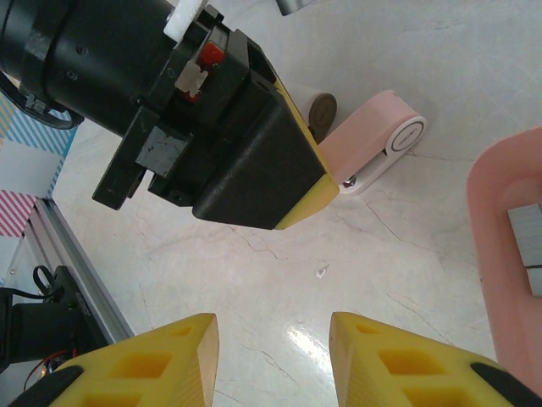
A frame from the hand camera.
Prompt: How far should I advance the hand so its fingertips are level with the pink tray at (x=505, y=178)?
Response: 7.5 cm.

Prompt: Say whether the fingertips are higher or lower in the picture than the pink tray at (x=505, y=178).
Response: Lower.

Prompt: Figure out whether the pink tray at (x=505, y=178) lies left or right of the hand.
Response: Right.

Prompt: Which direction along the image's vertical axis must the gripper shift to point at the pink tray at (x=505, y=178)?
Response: Up.

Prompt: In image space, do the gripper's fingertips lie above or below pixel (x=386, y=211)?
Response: Below.

